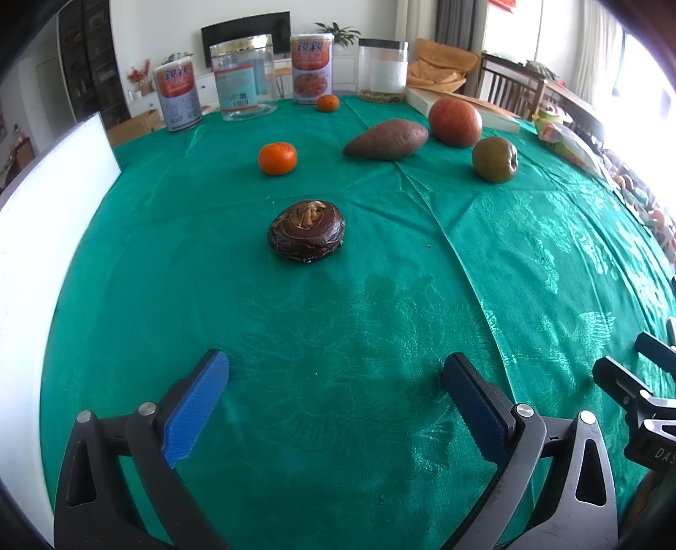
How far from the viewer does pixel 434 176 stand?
209 millimetres

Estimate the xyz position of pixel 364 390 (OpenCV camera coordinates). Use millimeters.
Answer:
(13, 48, 106)

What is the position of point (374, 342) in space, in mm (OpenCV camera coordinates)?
(19, 29, 119)

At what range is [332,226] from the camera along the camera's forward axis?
140mm

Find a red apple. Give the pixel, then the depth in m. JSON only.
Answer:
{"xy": [455, 121], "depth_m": 0.226}

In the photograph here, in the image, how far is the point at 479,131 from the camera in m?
0.231

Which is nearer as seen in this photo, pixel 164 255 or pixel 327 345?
pixel 327 345

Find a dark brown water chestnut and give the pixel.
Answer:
(306,232)

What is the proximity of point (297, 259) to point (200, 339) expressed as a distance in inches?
2.65

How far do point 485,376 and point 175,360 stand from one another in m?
0.155

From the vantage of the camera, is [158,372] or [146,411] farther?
[158,372]

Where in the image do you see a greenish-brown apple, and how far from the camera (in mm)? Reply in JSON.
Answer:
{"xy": [494, 159], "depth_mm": 187}

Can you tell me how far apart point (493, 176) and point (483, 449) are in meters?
0.227

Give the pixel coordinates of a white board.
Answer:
(51, 177)

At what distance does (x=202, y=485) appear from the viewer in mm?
75

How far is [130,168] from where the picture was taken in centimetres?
24.7

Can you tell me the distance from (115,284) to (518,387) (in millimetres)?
258

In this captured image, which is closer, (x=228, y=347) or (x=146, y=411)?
(x=146, y=411)

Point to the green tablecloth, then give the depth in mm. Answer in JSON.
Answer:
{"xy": [338, 321], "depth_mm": 126}

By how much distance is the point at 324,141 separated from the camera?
0.246 meters

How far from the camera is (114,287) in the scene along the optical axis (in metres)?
0.135

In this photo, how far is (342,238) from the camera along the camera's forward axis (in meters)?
0.159

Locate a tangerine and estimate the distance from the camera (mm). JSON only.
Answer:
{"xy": [277, 158], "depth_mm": 190}
